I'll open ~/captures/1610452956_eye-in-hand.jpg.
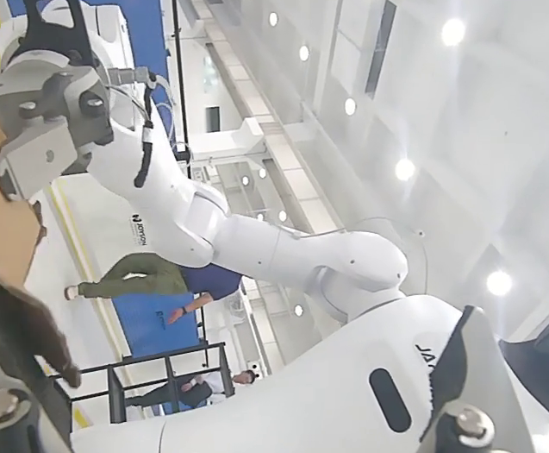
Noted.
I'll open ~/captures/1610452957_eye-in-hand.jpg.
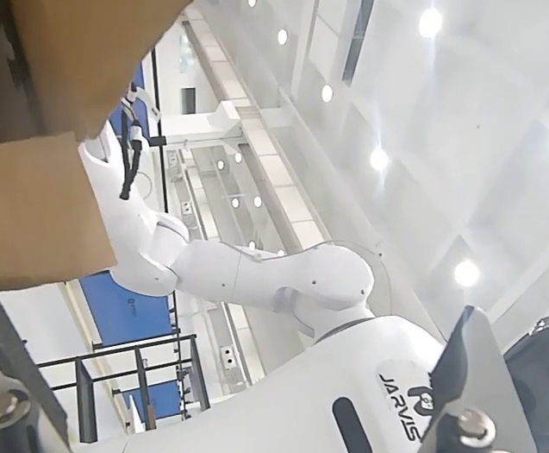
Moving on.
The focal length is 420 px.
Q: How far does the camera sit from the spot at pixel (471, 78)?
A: Depth: 4.31 metres.
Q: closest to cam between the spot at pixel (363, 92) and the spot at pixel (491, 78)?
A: It's the spot at pixel (491, 78).
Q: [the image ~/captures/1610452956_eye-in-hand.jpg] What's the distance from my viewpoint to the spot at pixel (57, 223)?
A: 3.28 metres, roughly.
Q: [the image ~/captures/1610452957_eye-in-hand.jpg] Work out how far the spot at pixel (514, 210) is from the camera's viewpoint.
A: That's 4.22 metres.
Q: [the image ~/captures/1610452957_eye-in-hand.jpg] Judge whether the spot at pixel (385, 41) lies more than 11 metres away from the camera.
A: nope
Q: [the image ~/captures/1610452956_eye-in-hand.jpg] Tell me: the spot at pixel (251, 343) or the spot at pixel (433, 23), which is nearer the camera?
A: Closer: the spot at pixel (433, 23)
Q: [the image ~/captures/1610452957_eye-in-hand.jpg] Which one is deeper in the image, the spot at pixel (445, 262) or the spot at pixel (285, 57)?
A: The spot at pixel (285, 57), I'd say.
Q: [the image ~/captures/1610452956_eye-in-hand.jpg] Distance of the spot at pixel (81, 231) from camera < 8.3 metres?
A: yep
